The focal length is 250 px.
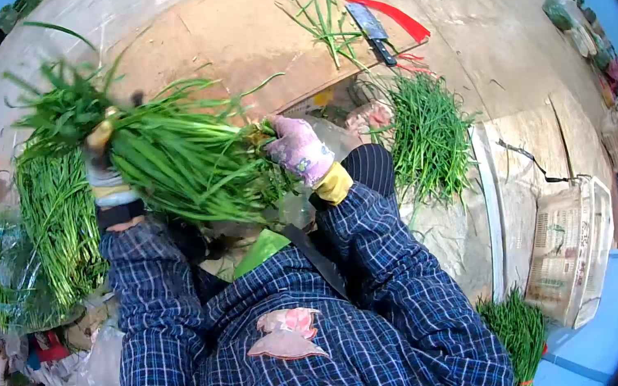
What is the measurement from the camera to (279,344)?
227mm

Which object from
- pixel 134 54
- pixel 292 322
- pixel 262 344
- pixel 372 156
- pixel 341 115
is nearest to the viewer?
pixel 262 344

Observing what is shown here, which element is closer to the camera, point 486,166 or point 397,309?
point 397,309

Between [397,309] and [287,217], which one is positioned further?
[287,217]

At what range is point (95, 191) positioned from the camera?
23.7 cm

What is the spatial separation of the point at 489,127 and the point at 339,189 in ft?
3.54

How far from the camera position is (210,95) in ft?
1.79

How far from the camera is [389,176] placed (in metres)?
0.48

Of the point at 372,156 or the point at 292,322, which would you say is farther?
the point at 372,156

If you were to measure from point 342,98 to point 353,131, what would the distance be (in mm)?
161

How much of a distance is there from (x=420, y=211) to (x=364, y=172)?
0.57 metres

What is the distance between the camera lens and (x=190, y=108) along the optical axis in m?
0.36

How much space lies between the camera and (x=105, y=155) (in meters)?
0.22

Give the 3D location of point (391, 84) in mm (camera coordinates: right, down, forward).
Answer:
(372, -465, 982)

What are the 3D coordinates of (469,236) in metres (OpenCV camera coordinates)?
(0.707, 0.192, 0.926)

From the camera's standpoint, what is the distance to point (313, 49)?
0.57m

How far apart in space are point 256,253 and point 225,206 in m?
0.29

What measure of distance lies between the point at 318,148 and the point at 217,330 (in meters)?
0.36

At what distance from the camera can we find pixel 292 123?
0.34 m

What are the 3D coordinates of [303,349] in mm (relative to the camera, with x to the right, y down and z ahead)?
(-1, 157, 218)

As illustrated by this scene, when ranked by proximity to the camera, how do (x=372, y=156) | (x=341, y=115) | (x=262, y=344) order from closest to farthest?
(x=262, y=344) → (x=372, y=156) → (x=341, y=115)

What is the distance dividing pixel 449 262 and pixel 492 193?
0.40m

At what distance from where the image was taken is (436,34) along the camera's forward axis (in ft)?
3.59
